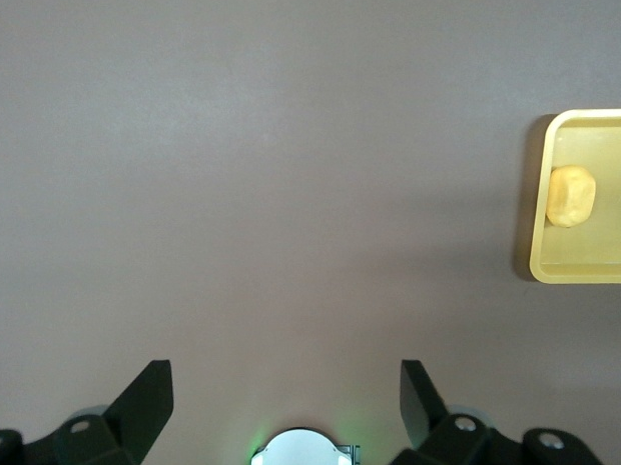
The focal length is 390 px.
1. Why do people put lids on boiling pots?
A lid keeps heat in so the water boils faster.
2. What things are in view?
Yellow tray, pale yellow lump, black gripper fingers, white rounded device
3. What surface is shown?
It is a plain, smooth grey surface.
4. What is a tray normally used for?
Holding or carrying things
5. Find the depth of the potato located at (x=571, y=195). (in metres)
0.56 metres
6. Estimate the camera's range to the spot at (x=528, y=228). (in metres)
0.61 metres
